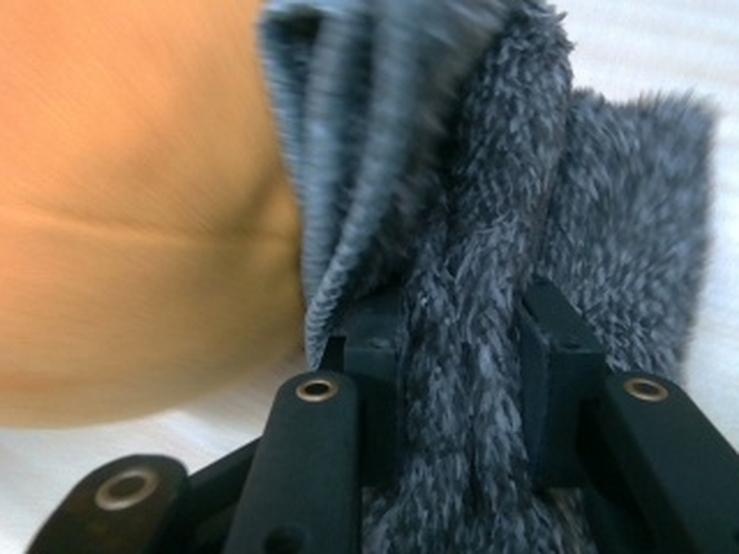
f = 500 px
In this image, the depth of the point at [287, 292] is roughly 10.5cm.
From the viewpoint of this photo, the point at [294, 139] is 8.7cm away.
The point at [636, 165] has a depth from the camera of 11.6cm.
